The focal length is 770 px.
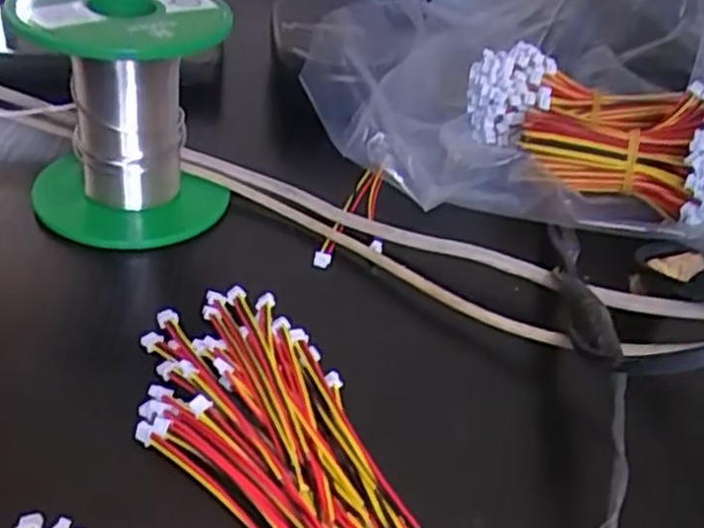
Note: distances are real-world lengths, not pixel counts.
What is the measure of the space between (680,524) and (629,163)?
140 mm

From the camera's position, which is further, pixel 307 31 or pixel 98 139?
pixel 307 31

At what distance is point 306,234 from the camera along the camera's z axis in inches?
11.10

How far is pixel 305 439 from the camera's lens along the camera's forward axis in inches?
7.79

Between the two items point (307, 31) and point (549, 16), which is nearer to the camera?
point (307, 31)

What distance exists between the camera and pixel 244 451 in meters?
0.195

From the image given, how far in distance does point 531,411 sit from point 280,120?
17.2cm

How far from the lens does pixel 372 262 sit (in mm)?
266

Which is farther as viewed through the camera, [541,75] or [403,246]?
[541,75]

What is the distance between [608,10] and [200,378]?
0.310 m

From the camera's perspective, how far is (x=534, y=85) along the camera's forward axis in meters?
0.313

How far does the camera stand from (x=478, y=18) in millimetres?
411

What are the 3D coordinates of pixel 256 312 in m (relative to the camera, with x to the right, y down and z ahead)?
(-0.029, 0.015, 0.237)

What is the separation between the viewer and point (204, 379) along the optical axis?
0.211 meters

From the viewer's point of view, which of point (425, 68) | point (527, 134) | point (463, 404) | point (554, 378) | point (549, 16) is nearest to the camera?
point (554, 378)

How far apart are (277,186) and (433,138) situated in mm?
71

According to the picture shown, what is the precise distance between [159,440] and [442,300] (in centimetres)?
10.2

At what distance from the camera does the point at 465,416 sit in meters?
0.271

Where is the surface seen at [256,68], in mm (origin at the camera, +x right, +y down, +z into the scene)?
(-57, -116, 457)

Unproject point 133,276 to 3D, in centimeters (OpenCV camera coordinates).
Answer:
(-7.7, 0.5, 27.3)

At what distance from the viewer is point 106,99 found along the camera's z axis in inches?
9.80

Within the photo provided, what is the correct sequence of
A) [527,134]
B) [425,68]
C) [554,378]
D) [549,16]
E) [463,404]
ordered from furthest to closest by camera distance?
[549,16]
[425,68]
[527,134]
[463,404]
[554,378]
